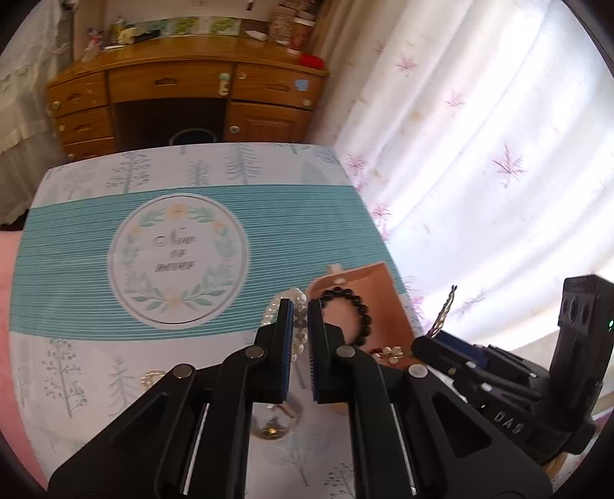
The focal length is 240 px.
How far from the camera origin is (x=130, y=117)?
65.1 cm

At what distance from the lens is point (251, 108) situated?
0.790m

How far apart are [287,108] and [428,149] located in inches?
23.63

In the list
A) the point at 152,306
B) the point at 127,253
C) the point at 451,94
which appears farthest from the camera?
the point at 451,94

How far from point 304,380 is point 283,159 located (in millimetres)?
384

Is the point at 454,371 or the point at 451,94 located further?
the point at 451,94

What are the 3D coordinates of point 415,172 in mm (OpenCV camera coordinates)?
(272, -163, 499)

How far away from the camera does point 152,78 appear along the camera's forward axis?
22.02 inches

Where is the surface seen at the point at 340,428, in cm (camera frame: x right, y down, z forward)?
(4.8, 22.8, 21.8)

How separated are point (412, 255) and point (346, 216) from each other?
178mm

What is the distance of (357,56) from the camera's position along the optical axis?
1.848ft

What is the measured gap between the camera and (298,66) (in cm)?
67.5

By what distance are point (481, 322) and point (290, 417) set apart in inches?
13.01

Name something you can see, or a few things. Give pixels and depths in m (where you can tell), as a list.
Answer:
- clip (445, 311)
- tray (388, 303): 0.308 m
- pearl string (297, 334)
- wooden desk (184, 80): 0.614 m
- flowered curtain (479, 134): 0.265 m
- black bead bracelet (351, 311)

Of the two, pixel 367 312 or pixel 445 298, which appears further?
pixel 445 298

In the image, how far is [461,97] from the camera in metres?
0.342

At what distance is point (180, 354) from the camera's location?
8.60 inches

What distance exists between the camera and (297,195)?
0.401 metres
